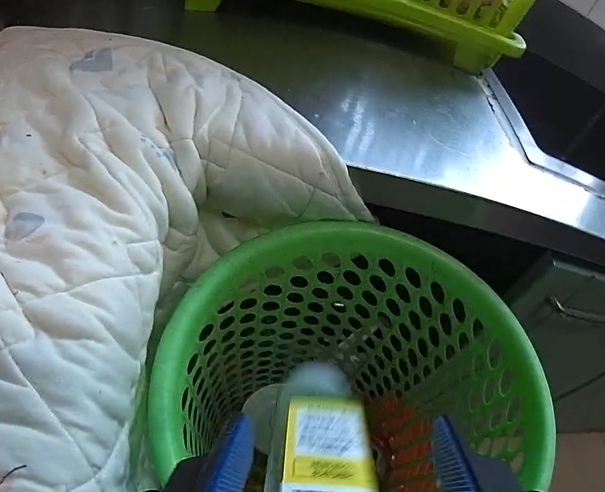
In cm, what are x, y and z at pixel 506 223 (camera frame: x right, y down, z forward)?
(15.4, -2.2, 29.1)

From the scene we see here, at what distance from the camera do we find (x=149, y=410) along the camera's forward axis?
7.77 inches

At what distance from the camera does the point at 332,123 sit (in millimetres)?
285

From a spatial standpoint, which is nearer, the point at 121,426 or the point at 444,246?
the point at 121,426

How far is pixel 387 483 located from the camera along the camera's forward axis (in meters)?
0.394

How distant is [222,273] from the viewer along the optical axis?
25.9 cm

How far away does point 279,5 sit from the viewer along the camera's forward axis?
1.409 feet

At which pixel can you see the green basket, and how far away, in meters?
(178, 352), 0.222 meters

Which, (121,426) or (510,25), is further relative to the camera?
(510,25)

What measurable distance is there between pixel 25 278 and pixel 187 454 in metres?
0.126

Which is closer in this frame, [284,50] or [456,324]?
[456,324]

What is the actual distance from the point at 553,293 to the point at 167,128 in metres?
0.369

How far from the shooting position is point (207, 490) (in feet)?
0.255

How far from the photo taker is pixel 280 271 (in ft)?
0.996

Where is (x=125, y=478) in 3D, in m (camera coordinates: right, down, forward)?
(-0.085, 0.102, 0.157)

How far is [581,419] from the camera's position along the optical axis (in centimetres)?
74.3

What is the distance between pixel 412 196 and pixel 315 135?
79 mm

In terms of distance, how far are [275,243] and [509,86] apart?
36.4 cm
